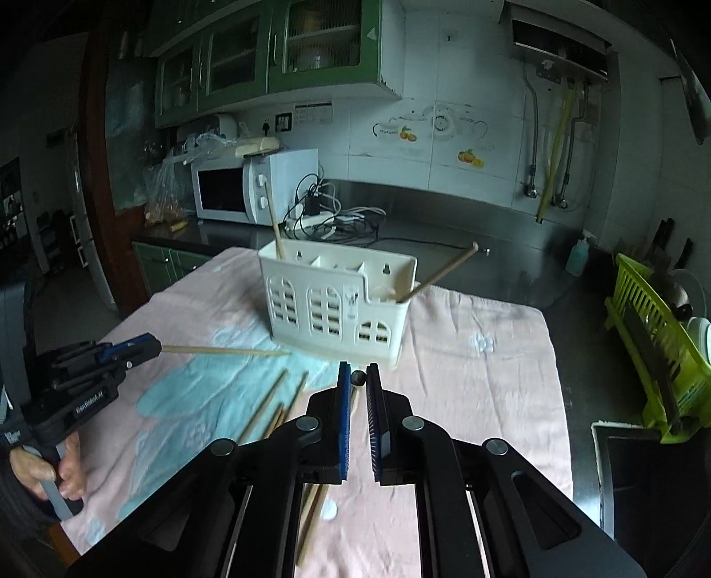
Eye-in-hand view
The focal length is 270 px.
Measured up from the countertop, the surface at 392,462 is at 20.8 cm.
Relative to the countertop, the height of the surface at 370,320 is 8.5 cm.
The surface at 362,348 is 3.7 cm above the countertop.
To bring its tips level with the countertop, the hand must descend 18.2 cm.
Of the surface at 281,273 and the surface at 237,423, the surface at 237,423 is lower.
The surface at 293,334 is 3.0 cm above the countertop.
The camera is 28.4 cm above the countertop.
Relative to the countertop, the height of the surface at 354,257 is 13.5 cm.
